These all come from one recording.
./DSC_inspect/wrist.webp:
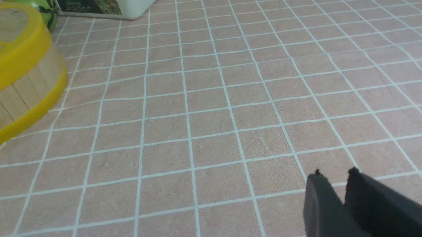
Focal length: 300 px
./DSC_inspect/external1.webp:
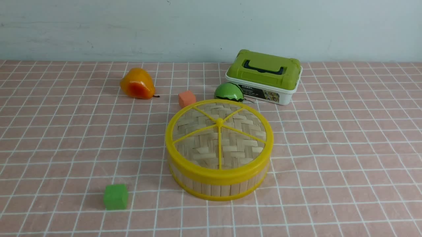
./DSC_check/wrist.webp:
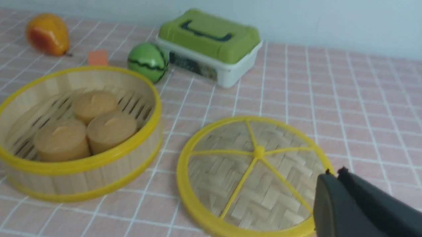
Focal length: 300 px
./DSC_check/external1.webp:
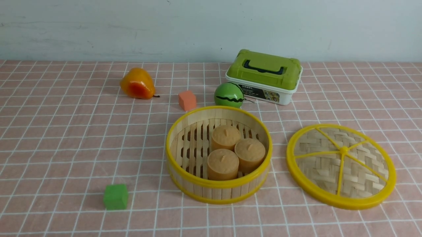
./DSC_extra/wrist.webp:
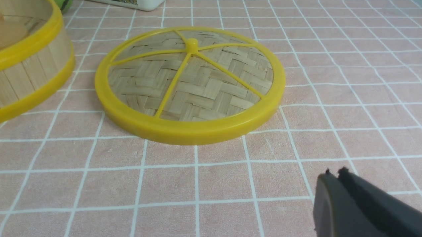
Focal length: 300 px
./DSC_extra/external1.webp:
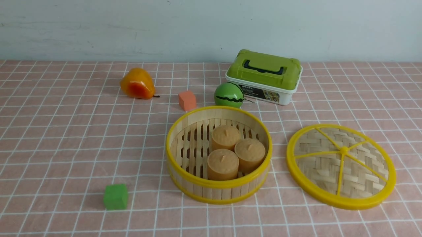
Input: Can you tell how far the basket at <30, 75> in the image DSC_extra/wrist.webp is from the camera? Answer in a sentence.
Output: The range from the camera to the basket at <30, 75> in the image DSC_extra/wrist.webp is 319 mm.
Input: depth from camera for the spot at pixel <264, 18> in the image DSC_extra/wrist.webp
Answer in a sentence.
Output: Judging by eye, the spot at pixel <264, 18> in the image DSC_extra/wrist.webp is 514 mm from the camera.
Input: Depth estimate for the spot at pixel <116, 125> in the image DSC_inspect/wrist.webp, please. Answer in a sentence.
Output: The z-distance from the camera to the spot at pixel <116, 125> in the image DSC_inspect/wrist.webp is 331 mm.
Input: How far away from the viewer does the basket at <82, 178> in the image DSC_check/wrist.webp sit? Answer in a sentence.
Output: The camera's distance to the basket at <82, 178> in the image DSC_check/wrist.webp comes out to 371 mm.
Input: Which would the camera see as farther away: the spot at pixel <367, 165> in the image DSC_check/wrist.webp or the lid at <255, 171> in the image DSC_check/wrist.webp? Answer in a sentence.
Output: Comparing how far the spot at pixel <367, 165> in the image DSC_check/wrist.webp and the lid at <255, 171> in the image DSC_check/wrist.webp are from the camera, the farther is the spot at pixel <367, 165> in the image DSC_check/wrist.webp.
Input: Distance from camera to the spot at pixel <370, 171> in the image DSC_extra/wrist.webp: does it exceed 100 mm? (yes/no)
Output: yes
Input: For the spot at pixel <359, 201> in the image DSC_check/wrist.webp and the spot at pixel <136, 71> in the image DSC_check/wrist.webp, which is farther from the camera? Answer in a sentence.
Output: Ranking the spot at pixel <359, 201> in the image DSC_check/wrist.webp and the spot at pixel <136, 71> in the image DSC_check/wrist.webp by depth, the farther comes out as the spot at pixel <136, 71> in the image DSC_check/wrist.webp.
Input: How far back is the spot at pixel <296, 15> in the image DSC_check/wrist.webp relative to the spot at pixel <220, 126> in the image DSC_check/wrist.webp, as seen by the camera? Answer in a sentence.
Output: Subtracting the depth of the spot at pixel <220, 126> in the image DSC_check/wrist.webp from that of the spot at pixel <296, 15> in the image DSC_check/wrist.webp gives 234 mm.
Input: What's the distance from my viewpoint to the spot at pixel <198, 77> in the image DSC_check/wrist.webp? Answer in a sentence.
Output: The spot at pixel <198, 77> in the image DSC_check/wrist.webp has a depth from the camera of 628 mm.
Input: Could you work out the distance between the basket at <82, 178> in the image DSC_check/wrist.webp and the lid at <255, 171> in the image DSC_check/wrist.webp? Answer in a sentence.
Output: Measured in 3D, the distance from the basket at <82, 178> in the image DSC_check/wrist.webp to the lid at <255, 171> in the image DSC_check/wrist.webp is 216 mm.
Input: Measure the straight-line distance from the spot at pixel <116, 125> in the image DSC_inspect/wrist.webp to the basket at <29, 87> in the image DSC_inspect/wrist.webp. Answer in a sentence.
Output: The spot at pixel <116, 125> in the image DSC_inspect/wrist.webp and the basket at <29, 87> in the image DSC_inspect/wrist.webp sit about 99 mm from each other.
